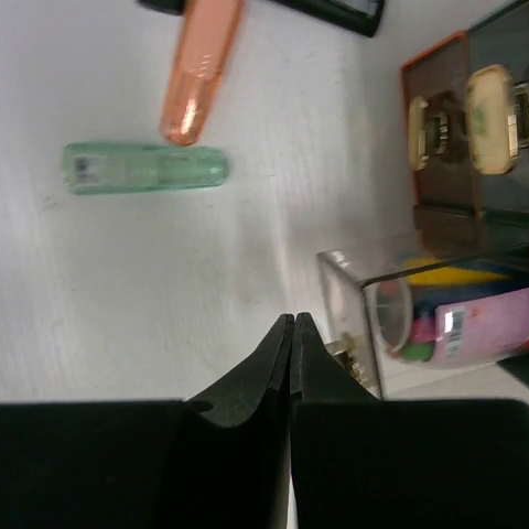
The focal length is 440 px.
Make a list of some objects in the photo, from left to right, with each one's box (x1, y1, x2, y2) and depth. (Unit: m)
1. green plastic tube: [62, 142, 229, 195]; 0.227 m
2. orange plastic tube: [160, 0, 244, 145]; 0.224 m

